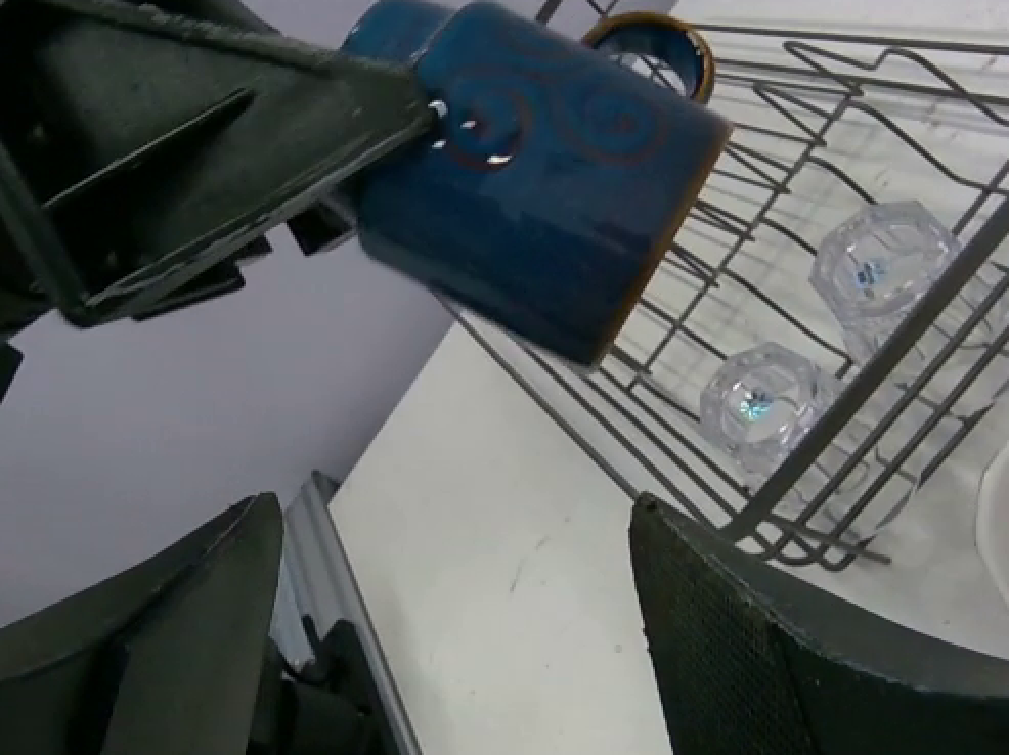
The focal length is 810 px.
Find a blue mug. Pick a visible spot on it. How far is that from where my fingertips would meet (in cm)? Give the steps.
Where the fingertips would meet: at (450, 500), depth ≈ 14.9 cm
Blue mug: at (545, 197), depth ≈ 15.4 cm
Ahead = object depth - fingertip depth = 15.4 - 14.9 = 0.5 cm
Right of the fingertips ≈ 1.8 cm
Down from the fingertips ≈ -5.7 cm
Straight-line distance = sqrt(ahead^2 + right^2 + down^2) = sqrt(0.5^2 + 1.8^2 + (-5.7)^2) = 6.0 cm
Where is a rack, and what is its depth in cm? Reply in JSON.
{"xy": [940, 93], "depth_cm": 40.2}
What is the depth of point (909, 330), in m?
0.238
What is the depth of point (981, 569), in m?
0.296
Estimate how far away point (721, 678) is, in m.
0.099
